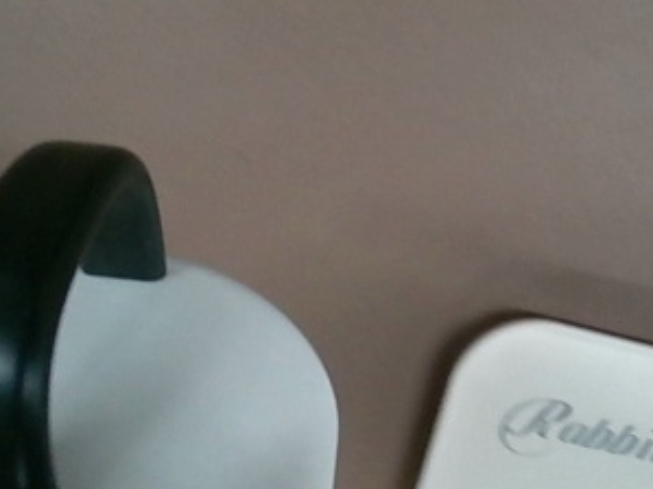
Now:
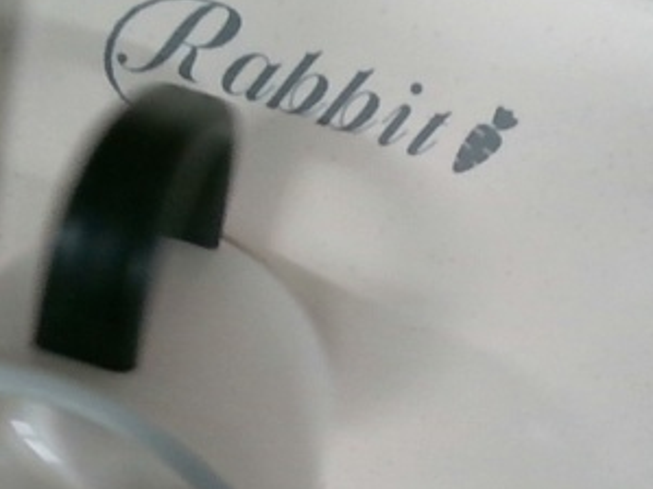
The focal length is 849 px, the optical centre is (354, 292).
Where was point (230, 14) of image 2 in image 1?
[566, 405]
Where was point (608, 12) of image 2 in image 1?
out of view
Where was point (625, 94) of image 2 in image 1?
out of view
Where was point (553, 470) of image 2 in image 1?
out of view
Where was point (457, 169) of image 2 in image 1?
out of view
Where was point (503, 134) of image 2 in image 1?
out of view
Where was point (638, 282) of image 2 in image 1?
out of view
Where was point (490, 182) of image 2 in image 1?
out of view
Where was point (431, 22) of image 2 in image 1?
out of view
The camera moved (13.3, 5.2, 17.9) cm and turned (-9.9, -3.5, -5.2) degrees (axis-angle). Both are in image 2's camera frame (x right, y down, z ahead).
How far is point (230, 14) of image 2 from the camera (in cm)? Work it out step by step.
Match in image 1: (566, 405)
Lens distortion: small
Without the rotation = (566, 405) rotated by (9.9, 3.5, 5.2) degrees = (615, 280)
Shift in x = 615 − 230 = 385 px
Pixels from centre = 615 − 354 = 261 px
Depth = (focal length × move right − pixels from centre × move ahead) / shift = (849 × 13.3 − 261 × 17.9) / 385 = (11291.7 − 4671.9) / 385 = 6619.8 / 385 = 17.2 cm
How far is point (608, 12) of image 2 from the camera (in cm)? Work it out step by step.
Match in image 1: out of view, so can't triangulate
Depth ≈ 16.5 cm
